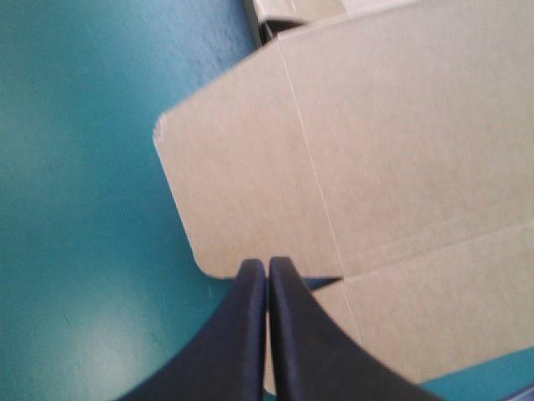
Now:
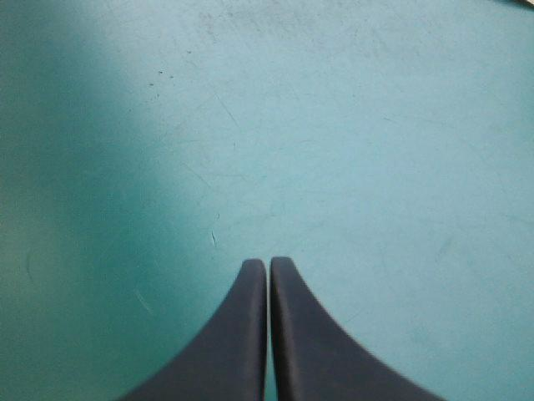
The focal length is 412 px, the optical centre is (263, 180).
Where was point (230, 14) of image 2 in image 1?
[218, 64]
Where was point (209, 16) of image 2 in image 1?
[197, 66]
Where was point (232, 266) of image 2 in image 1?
hidden
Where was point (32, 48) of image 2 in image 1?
[31, 102]
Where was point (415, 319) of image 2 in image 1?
hidden
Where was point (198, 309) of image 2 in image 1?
hidden
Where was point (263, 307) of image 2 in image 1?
on the gripper
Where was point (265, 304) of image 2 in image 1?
on the gripper
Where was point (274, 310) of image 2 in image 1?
on the gripper
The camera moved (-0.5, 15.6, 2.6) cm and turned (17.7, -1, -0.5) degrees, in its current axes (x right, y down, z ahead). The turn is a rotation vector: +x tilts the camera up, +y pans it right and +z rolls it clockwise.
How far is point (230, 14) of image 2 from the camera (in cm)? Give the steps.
Match in image 1: (218, 64)
Lens distortion: small
Without the rotation = (218, 64) rotated by (-17.7, 1, 0.5) degrees = (227, 194)
Shift in y = 194 - 14 = 180 px
Pixels from centre = 194 - 180 = 14 px
Depth = (focal length * move down - pixels from centre * move ahead) / shift = (412 * 15.6 - 14 * 2.6) / 180 = (6427.2 - 36.4) / 180 = 6390.8 / 180 = 35.5 cm
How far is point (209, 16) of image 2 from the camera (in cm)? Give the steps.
Match in image 1: (197, 66)
Lens distortion: small
Without the rotation = (197, 66) rotated by (-17.7, 1, 0.5) degrees = (207, 196)
Shift in y = 196 - 16 = 180 px
Pixels from centre = 196 - 180 = 16 px
Depth = (focal length * move down - pixels from centre * move ahead) / shift = (412 * 15.6 - 16 * 2.6) / 180 = (6427.2 - 41.6) / 180 = 6385.6 / 180 = 35.5 cm
